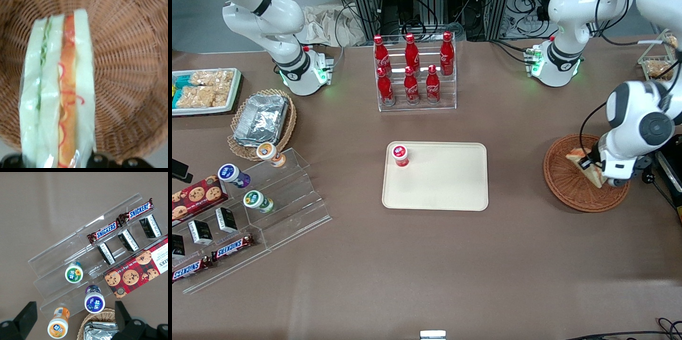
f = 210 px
Am I right that the point at <2, 67> is closer to the camera than the sandwich at <56, 114>, or not?
=> No
How far from the camera would you say the point at <90, 129> is?
=> Depth: 12.6 cm.
What distance is the point at <128, 58> from the camera at?
=> I'd say 26.6 cm.
Depth difference? the point at <134, 113> vs. the point at <65, 46>.
=> Roughly 15.2 cm farther from the camera.
Taking depth into account, what's the distance between the sandwich at <56, 114> and the point at <134, 113>?
=> Close to 19.1 cm.
Is distance camera to the point at <45, 12> smaller than 40 cm?
=> Yes
Please report the distance between the lens and the point at <157, 86>.
=> 26.6 cm, roughly.
How far apart, point to point, are the point at <2, 67> and the point at <45, 12>?
=> My estimate is 10.3 cm.
